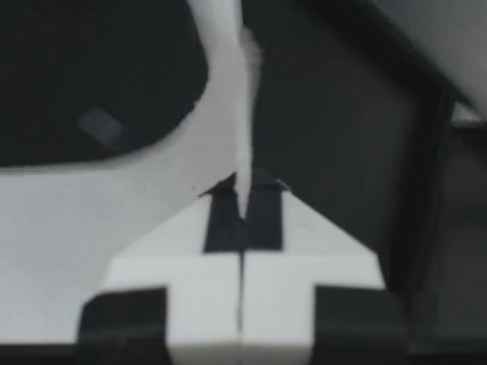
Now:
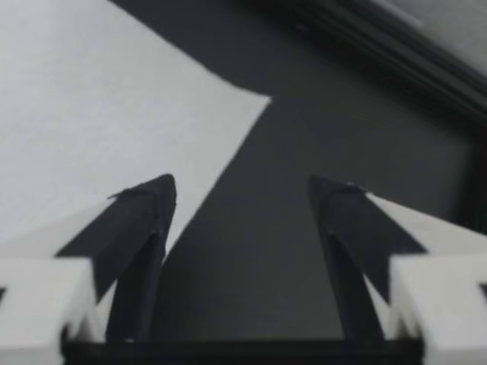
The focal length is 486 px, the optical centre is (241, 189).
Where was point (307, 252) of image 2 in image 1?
[331, 125]
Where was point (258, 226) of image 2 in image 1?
[303, 101]
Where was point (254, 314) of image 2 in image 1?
[302, 150]
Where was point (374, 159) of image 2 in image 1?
[368, 84]
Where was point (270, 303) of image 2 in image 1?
[311, 147]
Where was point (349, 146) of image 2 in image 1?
[354, 73]
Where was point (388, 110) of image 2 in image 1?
[376, 60]
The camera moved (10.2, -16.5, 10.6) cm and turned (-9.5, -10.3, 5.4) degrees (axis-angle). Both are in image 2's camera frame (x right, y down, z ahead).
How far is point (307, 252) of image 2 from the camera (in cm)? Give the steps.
Same point in image 1: (331, 125)
Lens distortion: small
Corrected for the turn = (331, 125) rotated by (9.5, 10.3, -5.4) degrees = (420, 21)
Shift in y = 21 − 252 = -231 px
Pixels from centre = 21 − 189 = -168 px
Depth = (focal length × move down − pixels from centre × move ahead) / shift = (486 × (-16.5) − (-168) × 10.6) / (-231) = (-8019 − (-1780.8)) / (-231) = -6238.2 / (-231) = 27.0 cm
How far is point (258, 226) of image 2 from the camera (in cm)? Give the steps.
Same point in image 1: (303, 101)
Lens distortion: small
Corrected for the turn = (303, 101) rotated by (9.5, 10.3, -5.4) degrees = (387, -2)
Shift in y = -2 − 226 = -228 px
Pixels from centre = -2 − 189 = -191 px
Depth = (focal length × move down − pixels from centre × move ahead) / shift = (486 × (-16.5) − (-191) × 10.6) / (-228) = (-8019 − (-2024.6)) / (-228) = -5994.4 / (-228) = 26.3 cm
